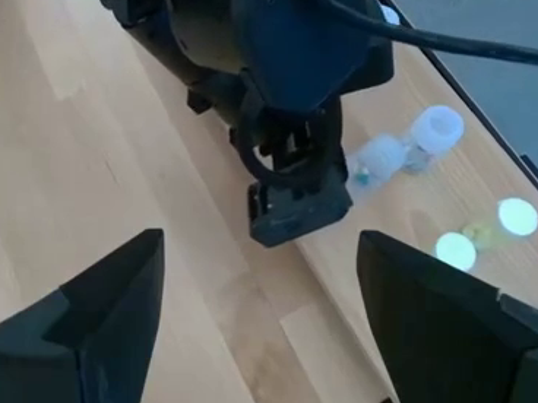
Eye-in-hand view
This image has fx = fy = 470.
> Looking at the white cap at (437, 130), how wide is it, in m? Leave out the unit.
0.035
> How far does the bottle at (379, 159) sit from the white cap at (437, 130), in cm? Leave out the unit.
5.1
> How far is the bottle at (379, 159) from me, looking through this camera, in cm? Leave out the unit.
38.2
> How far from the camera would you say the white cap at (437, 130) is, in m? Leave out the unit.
0.347
